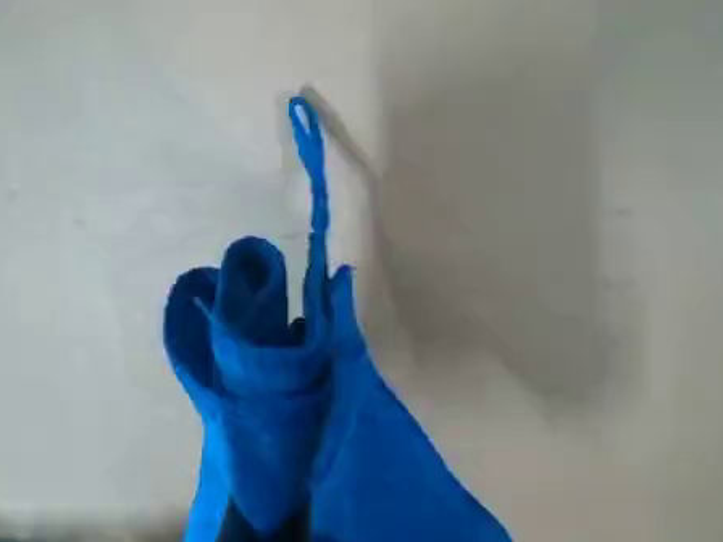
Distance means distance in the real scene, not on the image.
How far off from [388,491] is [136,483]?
0.209 meters

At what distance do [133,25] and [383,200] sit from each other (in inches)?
4.23

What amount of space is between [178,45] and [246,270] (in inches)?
4.61

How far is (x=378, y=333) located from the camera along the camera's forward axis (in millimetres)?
258

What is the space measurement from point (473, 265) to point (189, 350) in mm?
132

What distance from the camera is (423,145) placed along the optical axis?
0.219m

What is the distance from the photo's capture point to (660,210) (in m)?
0.217

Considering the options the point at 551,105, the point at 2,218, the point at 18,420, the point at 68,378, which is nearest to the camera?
the point at 551,105

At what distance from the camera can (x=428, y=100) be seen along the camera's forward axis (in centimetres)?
21.2

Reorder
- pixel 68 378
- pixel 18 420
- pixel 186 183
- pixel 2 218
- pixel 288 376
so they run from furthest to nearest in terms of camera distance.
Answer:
1. pixel 18 420
2. pixel 68 378
3. pixel 2 218
4. pixel 186 183
5. pixel 288 376

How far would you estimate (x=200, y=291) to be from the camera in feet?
0.453

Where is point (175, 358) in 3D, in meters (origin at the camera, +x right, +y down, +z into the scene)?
(-0.041, 0.019, 0.134)

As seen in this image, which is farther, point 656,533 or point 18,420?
point 18,420

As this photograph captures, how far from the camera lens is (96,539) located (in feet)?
1.177

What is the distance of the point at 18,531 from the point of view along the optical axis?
1.212 ft

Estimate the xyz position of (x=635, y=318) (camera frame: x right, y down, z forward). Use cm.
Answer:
(9.9, 1.8, 23.7)

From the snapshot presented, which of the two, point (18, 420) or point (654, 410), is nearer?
point (654, 410)

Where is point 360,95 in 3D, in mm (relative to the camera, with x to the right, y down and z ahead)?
(-1, -59, 215)

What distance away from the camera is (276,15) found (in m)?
0.207

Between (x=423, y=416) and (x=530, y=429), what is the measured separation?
0.045 meters

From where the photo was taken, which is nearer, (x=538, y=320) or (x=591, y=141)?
(x=591, y=141)

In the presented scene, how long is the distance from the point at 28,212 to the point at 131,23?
0.098 metres

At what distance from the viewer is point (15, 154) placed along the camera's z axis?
0.246 m
